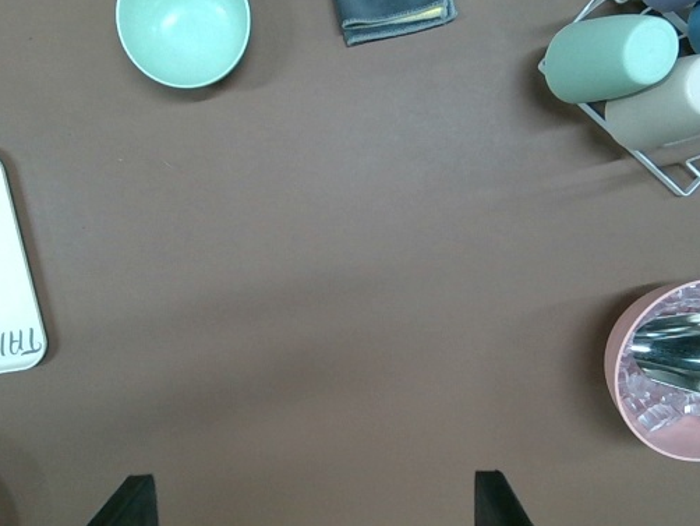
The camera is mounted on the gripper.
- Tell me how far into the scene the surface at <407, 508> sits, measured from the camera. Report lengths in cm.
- 66.8 centimeters
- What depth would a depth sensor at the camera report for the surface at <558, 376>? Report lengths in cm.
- 64.6 centimeters
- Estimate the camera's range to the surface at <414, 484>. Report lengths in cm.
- 66.5 centimeters
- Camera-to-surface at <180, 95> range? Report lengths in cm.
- 61.5 centimeters
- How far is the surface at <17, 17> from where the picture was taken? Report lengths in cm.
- 60.7 centimeters
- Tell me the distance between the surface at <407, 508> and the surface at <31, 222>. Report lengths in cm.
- 57.4 centimeters
